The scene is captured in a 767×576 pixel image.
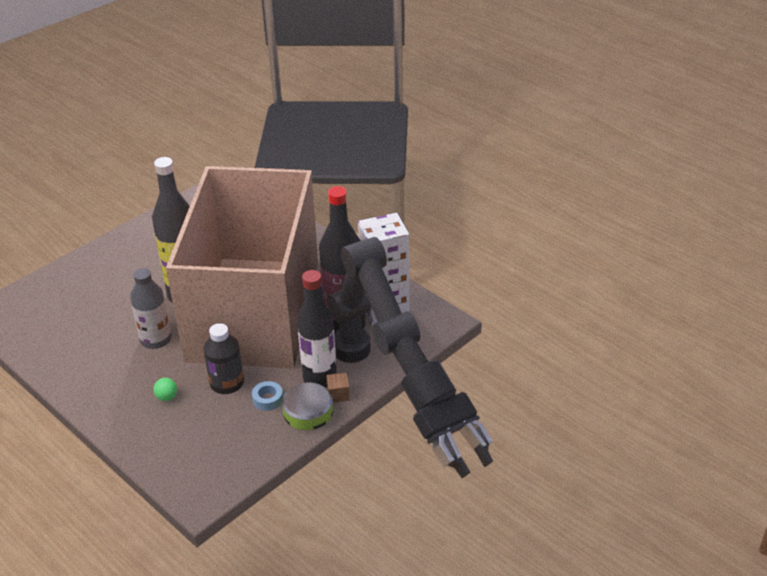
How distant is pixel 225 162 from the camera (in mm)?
4036

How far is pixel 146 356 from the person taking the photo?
6.532ft

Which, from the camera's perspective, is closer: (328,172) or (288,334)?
(288,334)

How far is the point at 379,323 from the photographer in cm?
168.8

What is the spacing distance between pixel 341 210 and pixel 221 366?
0.333 meters

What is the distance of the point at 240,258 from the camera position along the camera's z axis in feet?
7.186

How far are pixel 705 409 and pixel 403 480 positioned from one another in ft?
2.865

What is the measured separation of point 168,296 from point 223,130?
2203 millimetres

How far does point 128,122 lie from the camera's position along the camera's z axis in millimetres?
4261

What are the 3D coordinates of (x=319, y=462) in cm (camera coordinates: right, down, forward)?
(-17.0, 46.4, 293.9)

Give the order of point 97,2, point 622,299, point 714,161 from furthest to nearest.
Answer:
point 97,2 > point 714,161 > point 622,299

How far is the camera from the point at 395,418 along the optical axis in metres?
3.055

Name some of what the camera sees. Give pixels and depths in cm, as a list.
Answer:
- cube [339, 387]: 187.3 cm
- can [307, 406]: 183.9 cm

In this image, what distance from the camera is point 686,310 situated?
3.370 m

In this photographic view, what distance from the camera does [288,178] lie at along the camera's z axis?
2050mm

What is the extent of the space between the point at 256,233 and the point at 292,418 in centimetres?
46.0

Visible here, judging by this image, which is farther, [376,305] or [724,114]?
[724,114]

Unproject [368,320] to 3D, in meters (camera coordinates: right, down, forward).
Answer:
(-0.028, 0.060, 2.051)
